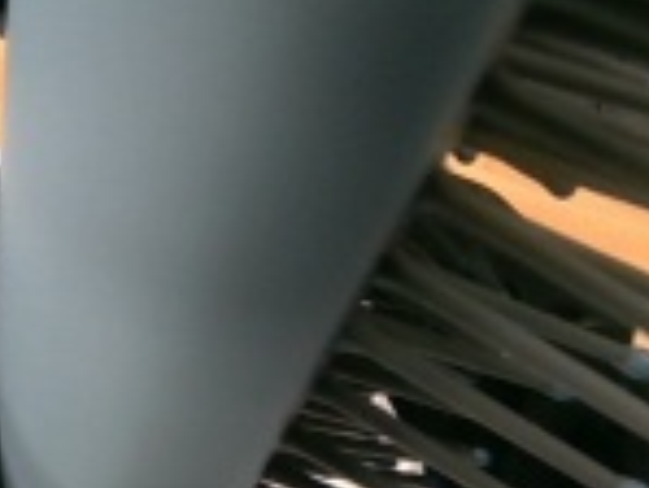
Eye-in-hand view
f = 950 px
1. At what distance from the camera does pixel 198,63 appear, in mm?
Roughly 46 millimetres.
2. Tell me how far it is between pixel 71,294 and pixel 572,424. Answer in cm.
Roughly 4.1 centimetres.
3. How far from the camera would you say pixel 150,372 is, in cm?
Roughly 6.1 centimetres.
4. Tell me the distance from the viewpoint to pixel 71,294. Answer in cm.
Roughly 5.9 centimetres.
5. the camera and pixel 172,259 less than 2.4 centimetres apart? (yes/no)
No.
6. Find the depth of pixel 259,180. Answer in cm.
Roughly 5.1 centimetres.
